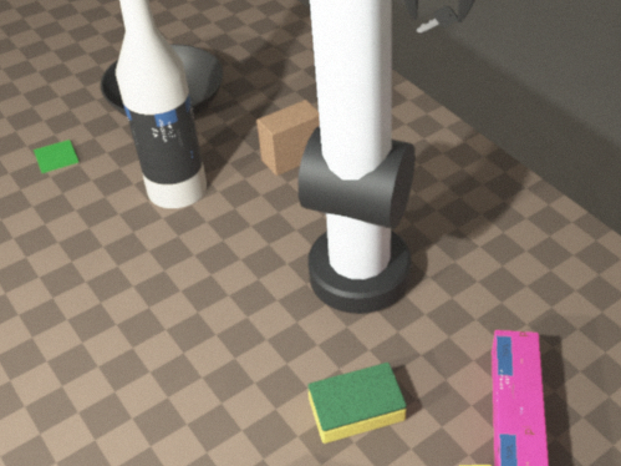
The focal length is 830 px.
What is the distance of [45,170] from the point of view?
1.14m

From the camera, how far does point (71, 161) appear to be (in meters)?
1.15

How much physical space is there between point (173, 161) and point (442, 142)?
1.213ft

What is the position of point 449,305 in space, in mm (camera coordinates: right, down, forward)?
(159, 83, 943)

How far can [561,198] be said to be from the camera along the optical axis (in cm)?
105.6

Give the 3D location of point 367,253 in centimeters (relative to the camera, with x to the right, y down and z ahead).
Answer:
(6.3, 2.2, 90.6)

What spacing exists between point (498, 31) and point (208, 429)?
1949mm

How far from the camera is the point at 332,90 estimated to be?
75.3 centimetres

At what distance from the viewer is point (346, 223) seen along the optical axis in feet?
2.87

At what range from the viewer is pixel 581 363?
0.88m

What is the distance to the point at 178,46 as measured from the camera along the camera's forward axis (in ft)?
4.11

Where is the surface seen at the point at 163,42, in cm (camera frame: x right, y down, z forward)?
(-16.3, -21.2, 94.8)

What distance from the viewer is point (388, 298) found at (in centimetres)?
93.3

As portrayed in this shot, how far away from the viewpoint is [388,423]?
83.6cm
